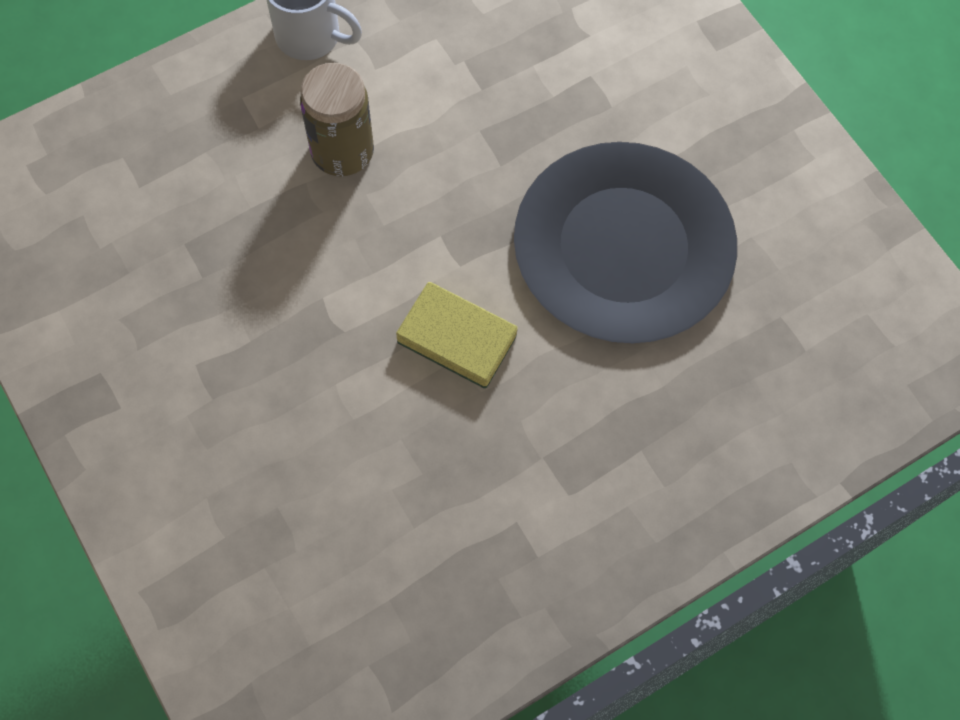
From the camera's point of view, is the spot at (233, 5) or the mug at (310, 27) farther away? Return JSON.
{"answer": "spot at (233, 5)"}
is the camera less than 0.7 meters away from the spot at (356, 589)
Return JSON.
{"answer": false}
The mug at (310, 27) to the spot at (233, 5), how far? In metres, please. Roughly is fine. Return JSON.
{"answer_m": 1.1}
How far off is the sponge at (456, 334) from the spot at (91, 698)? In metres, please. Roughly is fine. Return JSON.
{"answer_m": 1.0}
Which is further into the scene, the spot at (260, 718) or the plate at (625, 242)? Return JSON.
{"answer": "plate at (625, 242)"}
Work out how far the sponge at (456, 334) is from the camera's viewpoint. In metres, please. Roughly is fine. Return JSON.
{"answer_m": 1.2}
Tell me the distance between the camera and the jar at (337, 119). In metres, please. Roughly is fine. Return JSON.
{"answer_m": 1.2}
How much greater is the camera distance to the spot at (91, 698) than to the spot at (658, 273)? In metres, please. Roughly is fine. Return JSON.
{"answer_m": 0.6}
